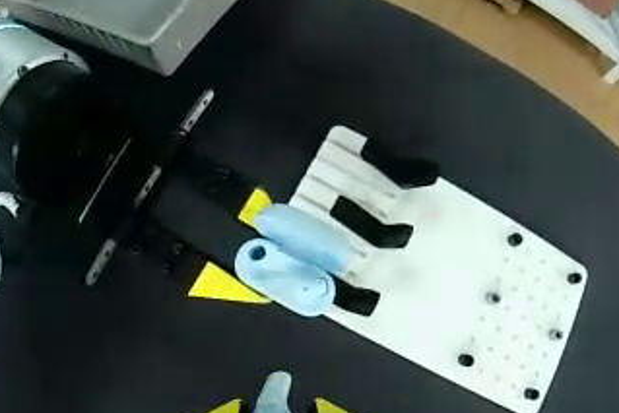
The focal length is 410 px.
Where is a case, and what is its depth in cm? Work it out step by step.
Pixel: (288, 272)
Endpoints: (237, 253), (331, 304)
Size in the image = √((331 − 237)² + (304 − 253)²) = 107 px
Physical size ≈ 5.1 cm
Distance from the camera = focal length × physical size ÷ size in the image = 410 × 5.1 ÷ 107 = 19.5 cm
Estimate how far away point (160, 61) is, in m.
0.35
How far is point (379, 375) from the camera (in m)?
0.33
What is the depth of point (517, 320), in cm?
33.2
